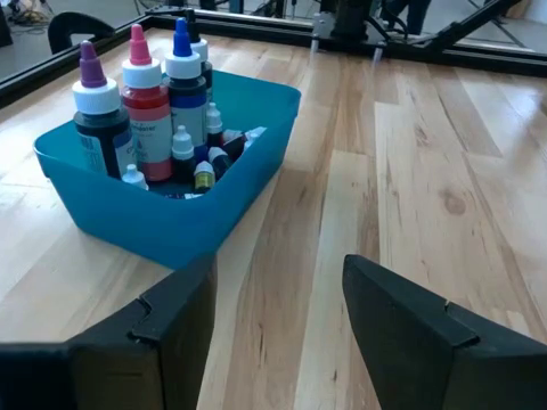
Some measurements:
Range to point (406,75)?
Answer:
57.6 centimetres
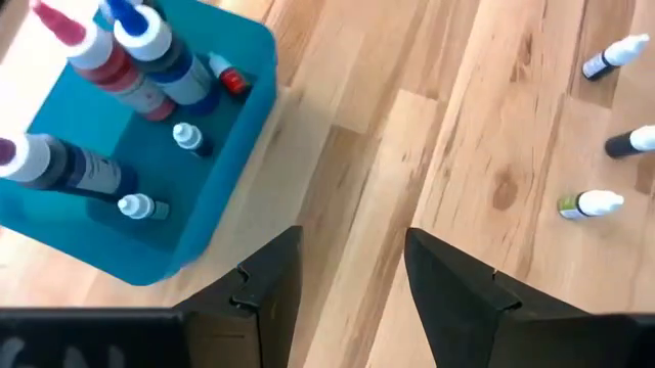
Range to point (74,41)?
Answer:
18.3 centimetres
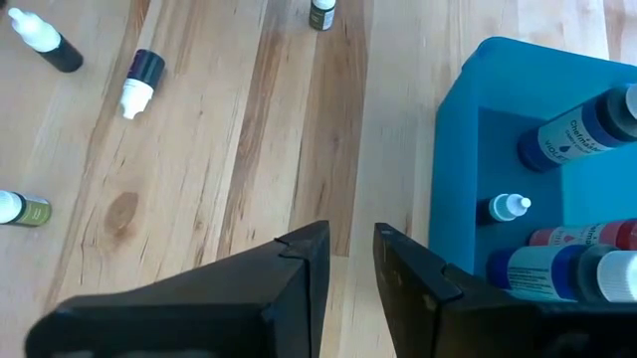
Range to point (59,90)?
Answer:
22.5 centimetres
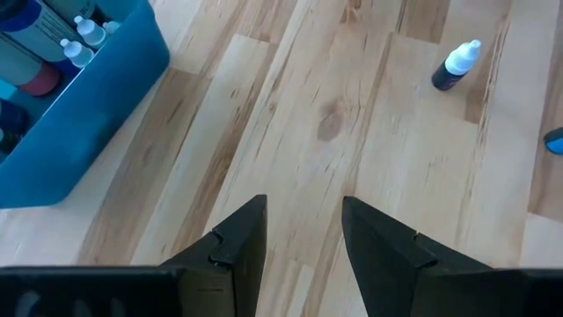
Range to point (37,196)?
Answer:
20.0 centimetres
